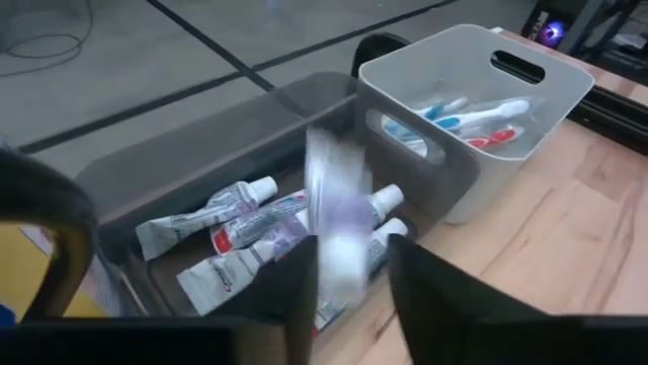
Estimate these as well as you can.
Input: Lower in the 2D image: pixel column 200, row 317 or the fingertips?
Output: Pixel column 200, row 317 is lower in the 2D image.
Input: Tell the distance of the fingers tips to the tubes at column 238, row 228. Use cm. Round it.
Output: Looks like 13 centimeters.
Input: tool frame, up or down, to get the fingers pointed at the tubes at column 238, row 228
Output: It's down.
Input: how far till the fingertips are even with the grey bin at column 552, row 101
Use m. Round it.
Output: That'd be 0.22 meters.
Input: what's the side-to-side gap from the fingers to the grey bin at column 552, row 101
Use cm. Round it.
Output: That's 20 centimeters right.
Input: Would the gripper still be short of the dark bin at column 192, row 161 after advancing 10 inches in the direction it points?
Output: No
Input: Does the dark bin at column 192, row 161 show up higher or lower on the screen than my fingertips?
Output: In the shot, the dark bin at column 192, row 161 appears higher than the fingertips.
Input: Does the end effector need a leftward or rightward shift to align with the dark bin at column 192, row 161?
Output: Pretty sure it's left.
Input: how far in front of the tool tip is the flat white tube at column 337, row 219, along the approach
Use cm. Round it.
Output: Close to 3 centimeters.
